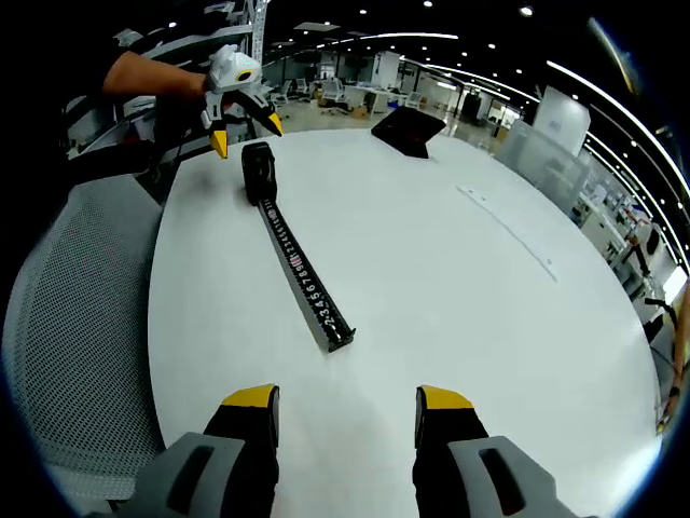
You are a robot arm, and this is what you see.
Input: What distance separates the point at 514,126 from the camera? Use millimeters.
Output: 709
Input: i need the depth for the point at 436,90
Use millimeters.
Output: 3755
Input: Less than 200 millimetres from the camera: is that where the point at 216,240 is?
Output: No
